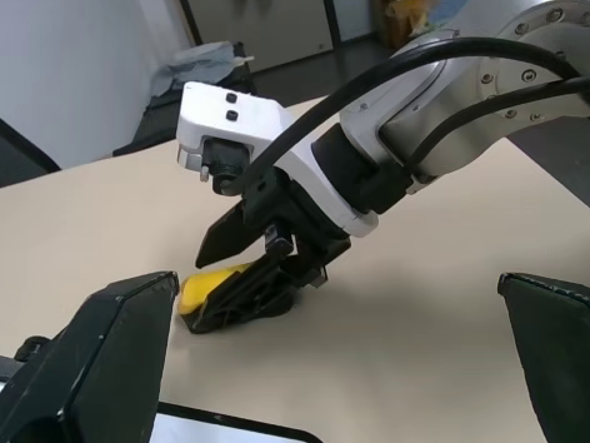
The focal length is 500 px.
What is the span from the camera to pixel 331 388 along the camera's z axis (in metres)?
0.27

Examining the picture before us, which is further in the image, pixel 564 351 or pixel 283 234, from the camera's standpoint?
pixel 283 234

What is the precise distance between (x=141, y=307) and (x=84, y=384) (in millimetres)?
23

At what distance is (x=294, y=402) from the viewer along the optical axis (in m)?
0.26

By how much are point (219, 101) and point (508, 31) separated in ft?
0.44

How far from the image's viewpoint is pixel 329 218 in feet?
0.86

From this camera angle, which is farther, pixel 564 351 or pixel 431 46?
pixel 431 46

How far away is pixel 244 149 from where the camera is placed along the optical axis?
0.24 metres

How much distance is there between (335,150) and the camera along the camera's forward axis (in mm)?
253

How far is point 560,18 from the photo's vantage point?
20.2cm

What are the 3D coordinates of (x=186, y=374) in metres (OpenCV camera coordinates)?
(-0.067, 0.095, 0.303)

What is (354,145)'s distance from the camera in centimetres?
24.9

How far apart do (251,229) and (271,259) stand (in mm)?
22

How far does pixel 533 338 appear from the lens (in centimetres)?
9.0

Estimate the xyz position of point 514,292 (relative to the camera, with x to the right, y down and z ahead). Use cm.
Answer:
(4.5, 1.4, 9.9)

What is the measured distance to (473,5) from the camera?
224 mm

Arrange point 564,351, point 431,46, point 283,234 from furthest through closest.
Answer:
point 283,234, point 431,46, point 564,351

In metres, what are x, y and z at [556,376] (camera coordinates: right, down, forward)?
(0.044, 0.026, 0.080)

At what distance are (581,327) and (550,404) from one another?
0.056ft

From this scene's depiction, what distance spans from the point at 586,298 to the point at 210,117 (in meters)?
0.19

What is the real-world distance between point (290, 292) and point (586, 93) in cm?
18.8

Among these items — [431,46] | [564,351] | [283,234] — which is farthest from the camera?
[283,234]

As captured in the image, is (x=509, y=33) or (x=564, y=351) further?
(x=509, y=33)
